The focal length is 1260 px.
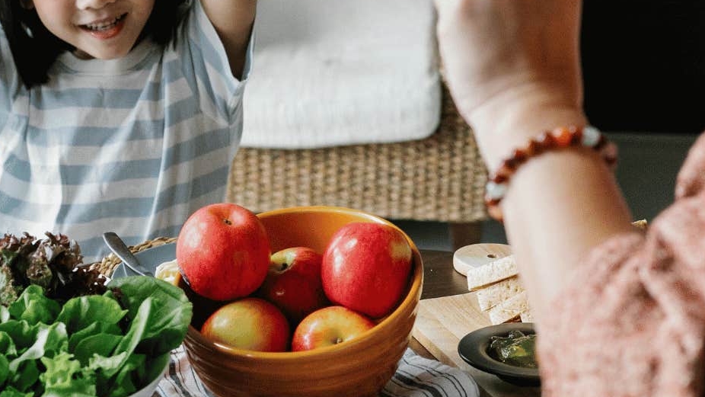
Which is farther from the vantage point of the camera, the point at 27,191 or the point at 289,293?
the point at 27,191

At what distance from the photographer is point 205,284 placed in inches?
45.5

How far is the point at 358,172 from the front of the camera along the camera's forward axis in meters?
2.85

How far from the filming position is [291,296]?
3.92 ft

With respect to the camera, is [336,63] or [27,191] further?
[336,63]

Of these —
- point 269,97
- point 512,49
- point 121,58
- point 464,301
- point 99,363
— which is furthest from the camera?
point 269,97

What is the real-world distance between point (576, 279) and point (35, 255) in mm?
685

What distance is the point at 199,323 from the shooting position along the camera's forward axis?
1159 millimetres

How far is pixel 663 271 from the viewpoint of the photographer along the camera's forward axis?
0.52 meters

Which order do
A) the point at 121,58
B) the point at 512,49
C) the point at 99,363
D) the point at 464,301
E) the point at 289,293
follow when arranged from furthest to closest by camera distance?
the point at 121,58 > the point at 464,301 > the point at 289,293 > the point at 99,363 > the point at 512,49

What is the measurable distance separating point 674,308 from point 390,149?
2326mm

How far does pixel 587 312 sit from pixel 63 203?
1.33m

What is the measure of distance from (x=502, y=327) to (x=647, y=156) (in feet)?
8.59

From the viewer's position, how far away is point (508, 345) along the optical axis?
1.24 metres

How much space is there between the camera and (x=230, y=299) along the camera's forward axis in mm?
1170

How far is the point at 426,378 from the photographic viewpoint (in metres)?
1.21

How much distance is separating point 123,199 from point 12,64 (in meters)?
0.24

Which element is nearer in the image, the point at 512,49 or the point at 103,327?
the point at 512,49

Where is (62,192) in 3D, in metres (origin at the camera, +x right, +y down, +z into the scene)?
(-0.40, -0.01, 1.78)

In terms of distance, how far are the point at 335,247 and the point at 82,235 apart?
2.22 feet

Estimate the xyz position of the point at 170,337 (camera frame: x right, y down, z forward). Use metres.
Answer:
(-0.15, 0.11, 1.06)

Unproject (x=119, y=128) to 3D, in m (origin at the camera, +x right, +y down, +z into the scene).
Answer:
(-0.32, -0.10, 1.78)

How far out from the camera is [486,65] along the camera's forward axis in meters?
0.63
